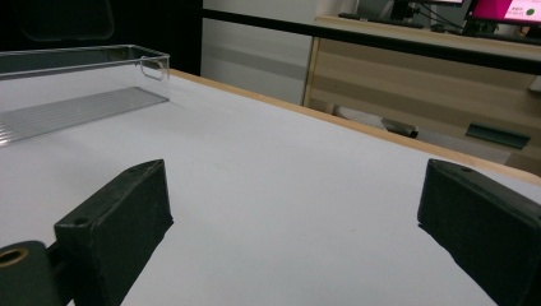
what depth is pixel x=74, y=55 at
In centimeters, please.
That's 40 cm.
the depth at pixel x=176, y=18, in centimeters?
About 129 cm from the camera.
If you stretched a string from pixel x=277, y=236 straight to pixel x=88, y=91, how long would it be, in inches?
~12 in
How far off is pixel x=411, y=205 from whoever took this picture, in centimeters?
Roughly 28 cm from the viewpoint.
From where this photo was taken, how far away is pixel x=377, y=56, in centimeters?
I'd say 132 cm.
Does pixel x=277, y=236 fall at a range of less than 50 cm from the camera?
yep
